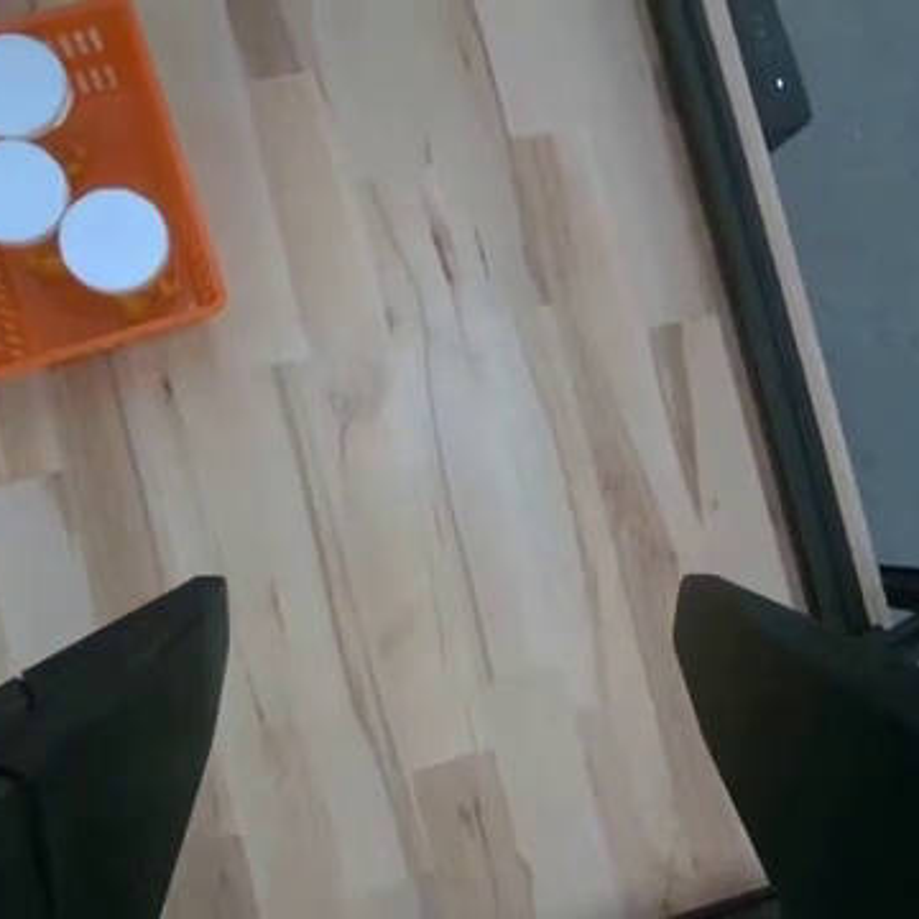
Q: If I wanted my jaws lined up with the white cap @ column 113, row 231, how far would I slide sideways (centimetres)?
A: left 12.1
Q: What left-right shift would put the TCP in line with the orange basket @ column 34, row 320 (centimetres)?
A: left 17.7
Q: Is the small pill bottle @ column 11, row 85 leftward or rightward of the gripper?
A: left
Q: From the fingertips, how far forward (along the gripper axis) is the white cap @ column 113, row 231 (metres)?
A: 0.265
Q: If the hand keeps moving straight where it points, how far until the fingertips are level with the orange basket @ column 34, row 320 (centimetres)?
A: 30.7
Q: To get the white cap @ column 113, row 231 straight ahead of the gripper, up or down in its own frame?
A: up
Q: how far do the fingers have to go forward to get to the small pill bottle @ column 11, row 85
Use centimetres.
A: 28.8
